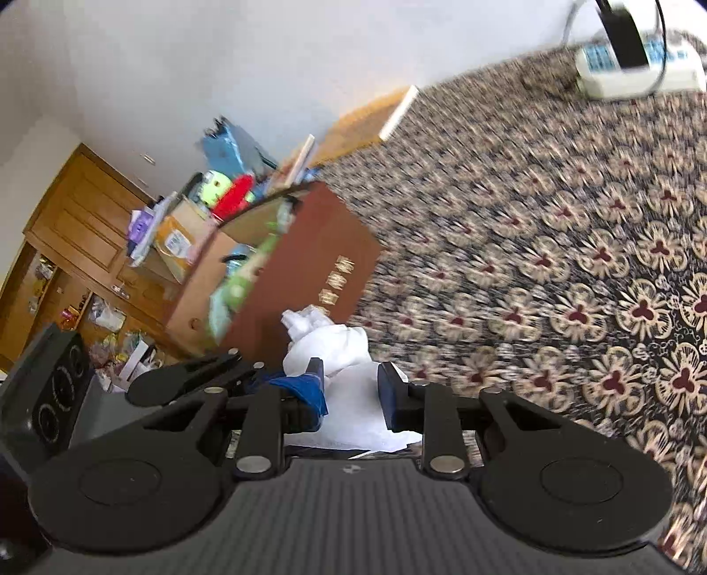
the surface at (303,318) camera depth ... 8.3 inches
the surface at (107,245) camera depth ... 86.0 inches
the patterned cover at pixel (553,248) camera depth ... 8.9 inches
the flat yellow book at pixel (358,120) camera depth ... 26.5 inches
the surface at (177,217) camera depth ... 38.4 inches
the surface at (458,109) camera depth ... 17.4 inches
